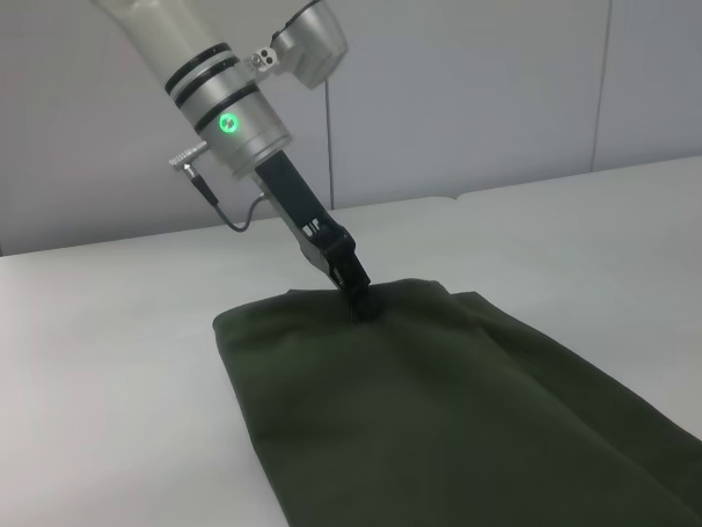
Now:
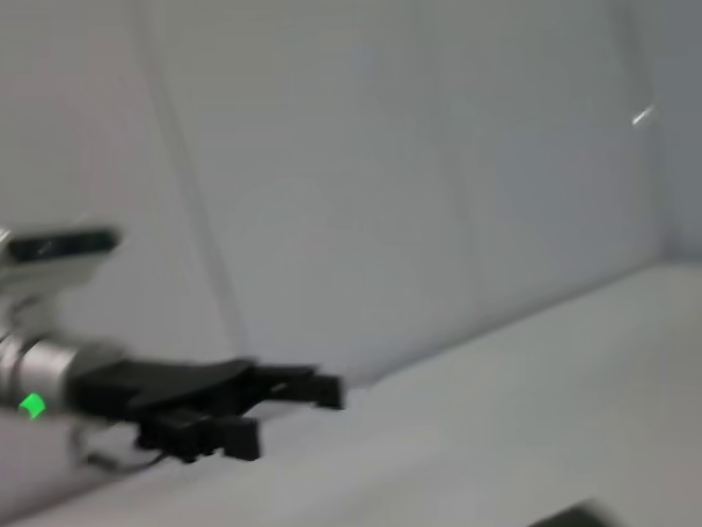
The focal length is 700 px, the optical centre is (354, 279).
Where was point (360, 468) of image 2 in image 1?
[432, 267]
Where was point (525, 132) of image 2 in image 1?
out of view
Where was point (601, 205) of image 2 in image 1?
out of view
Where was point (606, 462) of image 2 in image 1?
[686, 323]
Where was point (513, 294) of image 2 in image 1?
[640, 133]
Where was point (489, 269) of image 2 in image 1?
[623, 99]
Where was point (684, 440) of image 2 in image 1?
out of view
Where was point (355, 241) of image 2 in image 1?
[486, 33]
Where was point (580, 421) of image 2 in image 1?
[672, 277]
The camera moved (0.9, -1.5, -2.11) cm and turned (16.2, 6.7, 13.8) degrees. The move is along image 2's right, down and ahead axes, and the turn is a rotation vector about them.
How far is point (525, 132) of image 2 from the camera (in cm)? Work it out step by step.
Same point in image 1: out of view, so can't triangulate
Depth ≈ 106.8 cm
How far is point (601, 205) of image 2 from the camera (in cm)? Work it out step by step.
Same point in image 1: out of view, so can't triangulate
Depth ≈ 115.2 cm
